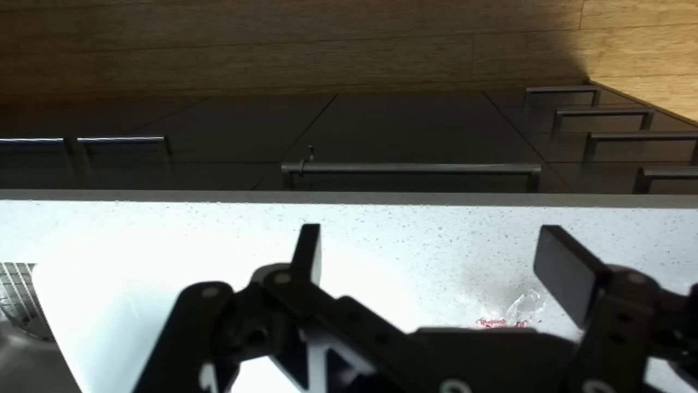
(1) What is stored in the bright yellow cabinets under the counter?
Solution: The cabinets are dark, not bright yellow, and they're closed, so their contents can't be seen.
(2) How much deeper does the point at <254, 52> sit in the image than the long bar handle at <420, 168>? Reply in plain English.
Solution: Roughly 75.5 cm farther from the camera.
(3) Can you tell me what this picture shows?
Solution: A black robot gripper is held over a pale speckled countertop with a small piece of clear, red-marked plastic on it, above dark cabinets with metal handles and a wooden floor.
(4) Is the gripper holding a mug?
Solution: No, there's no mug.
(5) What's the distance to the point at <198, 136> from the camera position? Reply in plain English.
Solution: It's about 80.8 cm away.
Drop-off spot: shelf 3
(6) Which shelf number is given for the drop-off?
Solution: The drop-off is shelf 3.
